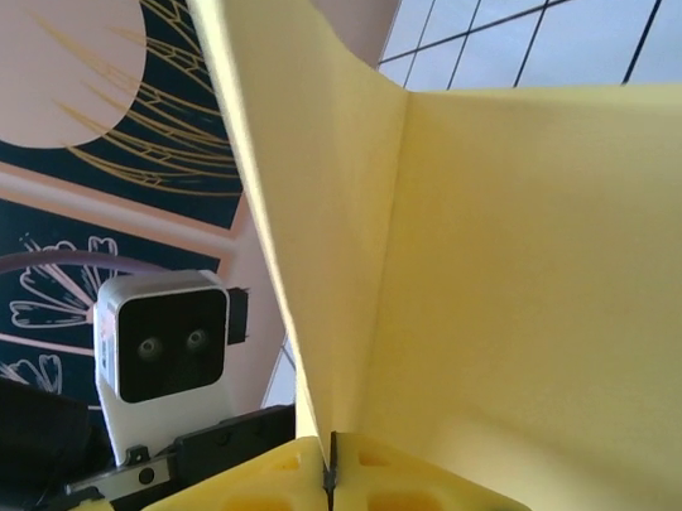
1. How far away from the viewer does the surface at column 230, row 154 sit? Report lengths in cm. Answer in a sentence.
The surface at column 230, row 154 appears at a camera distance of 67.0 cm.
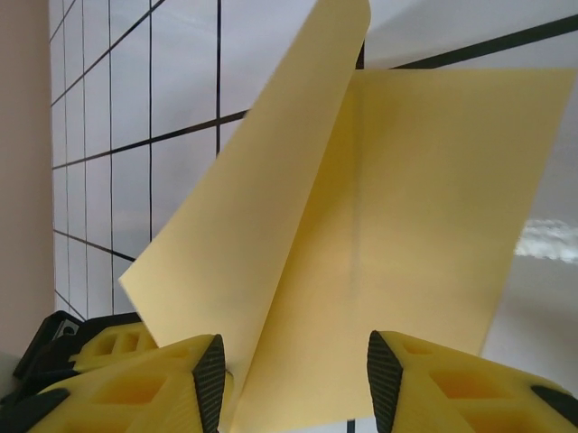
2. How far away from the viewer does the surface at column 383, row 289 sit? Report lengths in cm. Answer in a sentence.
The surface at column 383, row 289 appears at a camera distance of 12.9 cm.
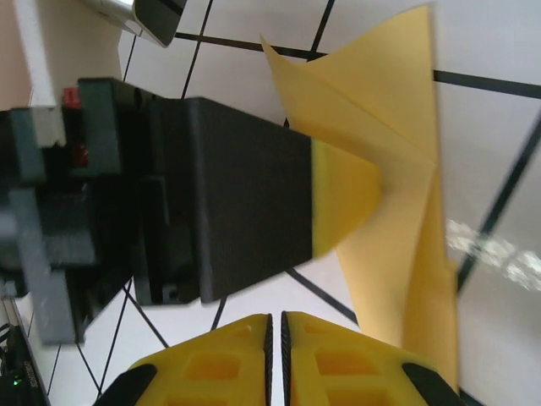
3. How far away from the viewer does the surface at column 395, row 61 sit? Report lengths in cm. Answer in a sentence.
The surface at column 395, row 61 appears at a camera distance of 13.5 cm.
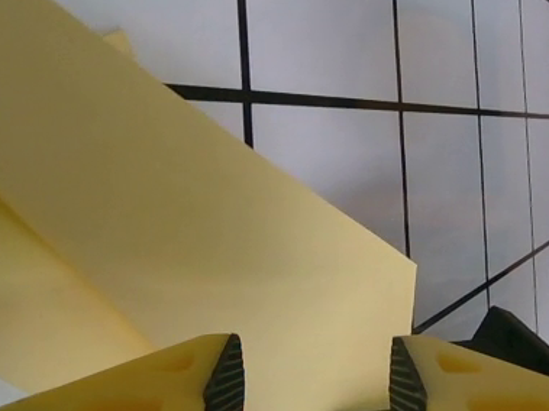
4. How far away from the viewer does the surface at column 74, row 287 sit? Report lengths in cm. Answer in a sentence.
The surface at column 74, row 287 appears at a camera distance of 12.1 cm.
